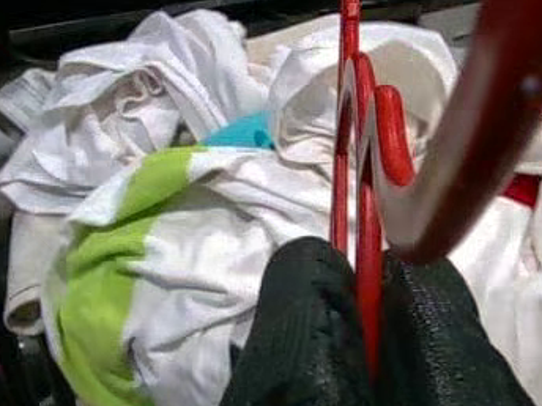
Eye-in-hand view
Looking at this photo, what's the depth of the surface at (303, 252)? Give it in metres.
0.079 m
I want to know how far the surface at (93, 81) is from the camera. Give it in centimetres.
53.0 cm
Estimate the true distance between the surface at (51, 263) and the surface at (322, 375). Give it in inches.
16.0 in
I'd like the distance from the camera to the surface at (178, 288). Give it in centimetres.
35.9 cm
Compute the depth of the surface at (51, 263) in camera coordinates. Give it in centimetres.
43.6 cm
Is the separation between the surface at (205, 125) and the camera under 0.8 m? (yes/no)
Yes
